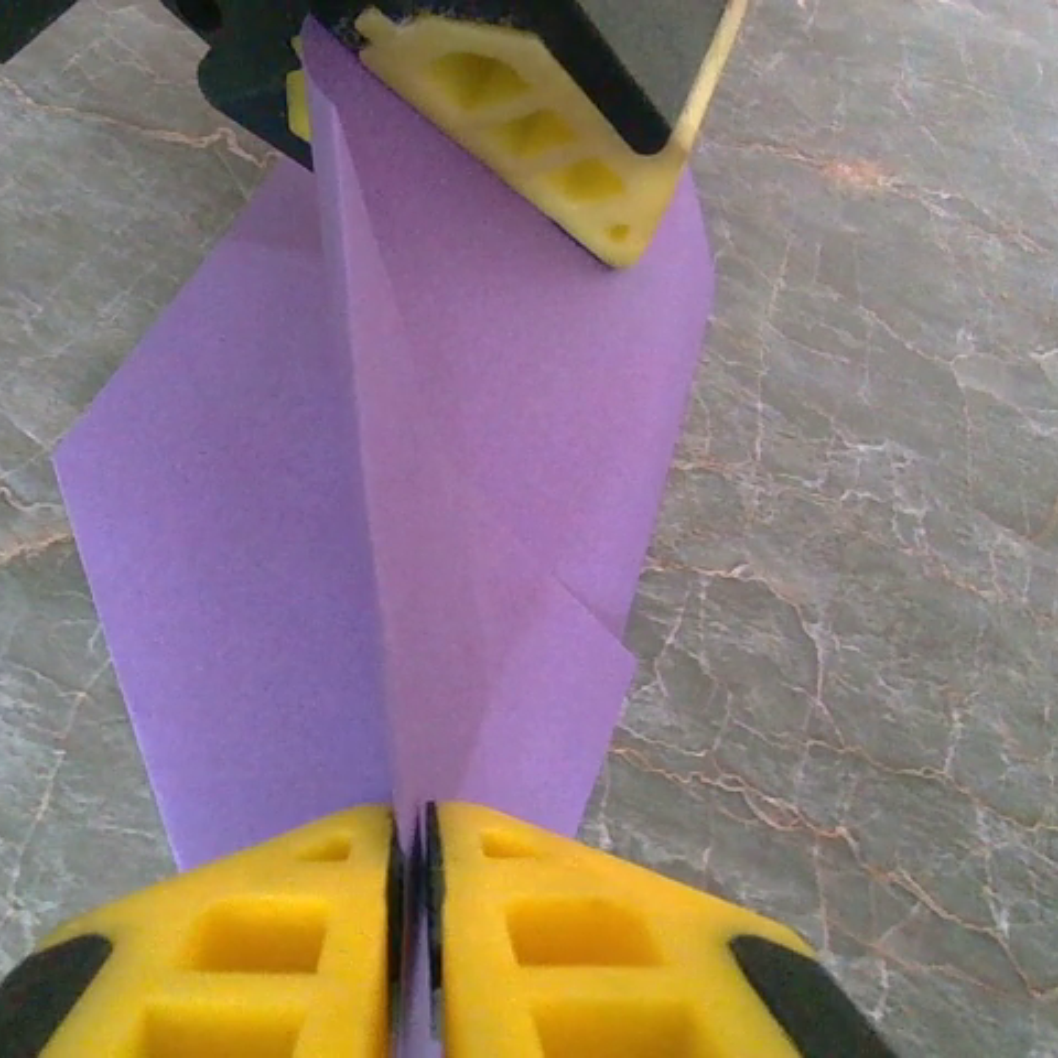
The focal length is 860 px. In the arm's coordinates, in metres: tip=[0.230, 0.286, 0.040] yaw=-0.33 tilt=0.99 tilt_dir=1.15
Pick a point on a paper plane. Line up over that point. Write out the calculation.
Paper plane: pixel (256, 552)
Where the gripper would land: (392, 880)
Offset right in the picture: about -0.022 m
Offset up in the picture: about 0.046 m
Picture right, in the arm's axes = (cos(yaw), sin(yaw)) = (cos(-0.33), sin(-0.33)) = (0.946, -0.324)
Picture up, in the arm's axes = (-sin(yaw), cos(yaw)) = (0.324, 0.946)
Move = offset right * picture right + offset up * picture up = -0.022 * (0.946, -0.324) + 0.046 * (0.324, 0.946) = (-0.006, 0.051) m
Goal = tip + move = (0.230, 0.286) + (-0.006, 0.051) = (0.224, 0.337) m
Distance to move = sqrt((-0.006)^2 + 0.051^2) = 0.051 m
Lined up to begin with (within 0.02 m)? 0.051 >= 0.02, so no
